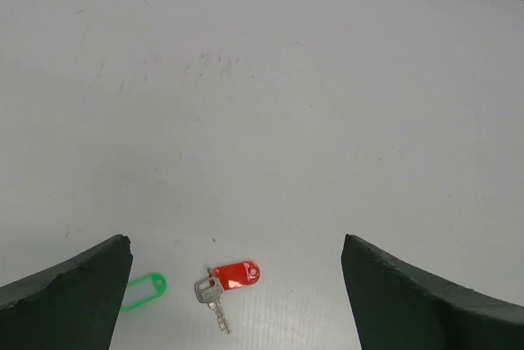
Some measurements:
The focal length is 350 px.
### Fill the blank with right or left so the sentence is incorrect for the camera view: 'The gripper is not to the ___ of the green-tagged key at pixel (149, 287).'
right

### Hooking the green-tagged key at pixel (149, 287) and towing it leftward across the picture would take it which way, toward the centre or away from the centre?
away from the centre

